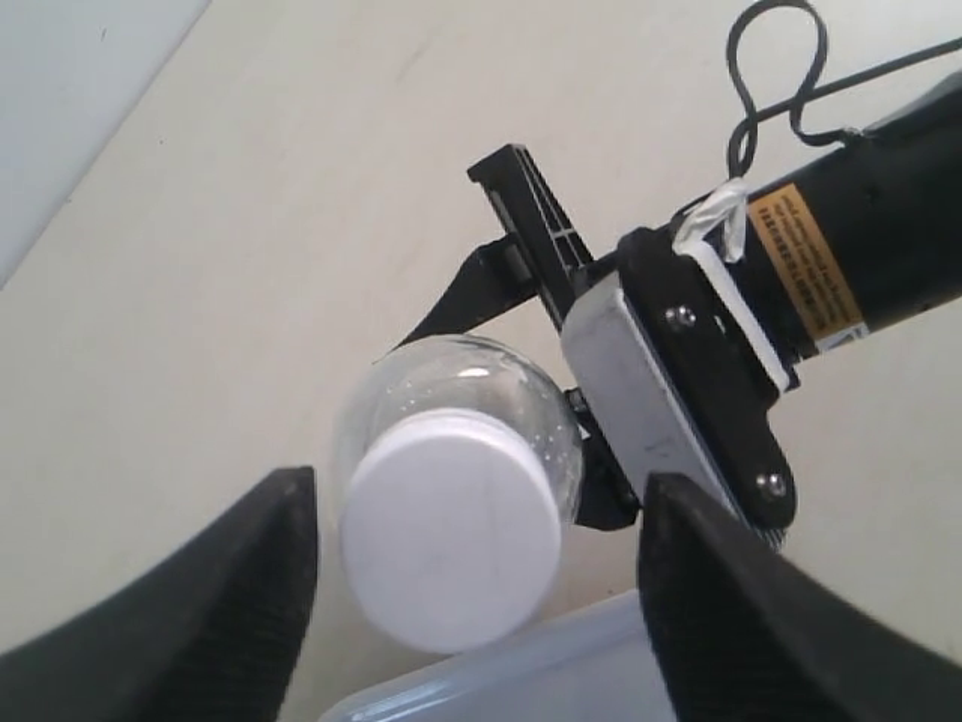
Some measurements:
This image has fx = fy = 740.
To aim at the bottle cap near (x=450, y=549), where should the TCP go, across and up or down in centimeters? Just the number. Positive means right and down.
-0.6, 0.8
